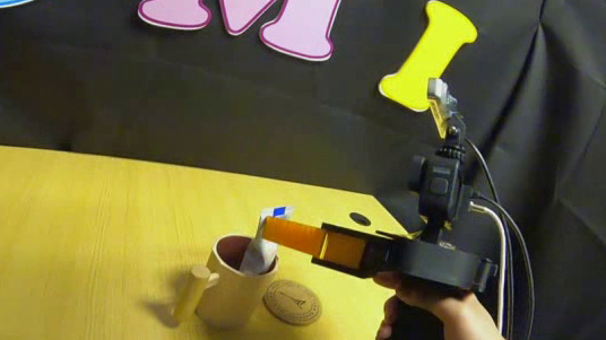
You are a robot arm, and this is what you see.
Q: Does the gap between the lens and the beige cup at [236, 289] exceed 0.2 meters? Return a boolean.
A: True
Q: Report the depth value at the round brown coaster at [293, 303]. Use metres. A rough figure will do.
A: 0.47
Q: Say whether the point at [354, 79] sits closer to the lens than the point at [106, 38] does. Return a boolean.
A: False
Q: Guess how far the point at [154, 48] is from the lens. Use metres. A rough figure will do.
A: 0.53
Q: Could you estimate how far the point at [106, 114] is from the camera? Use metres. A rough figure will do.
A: 0.57
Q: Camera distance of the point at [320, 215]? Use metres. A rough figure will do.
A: 0.76
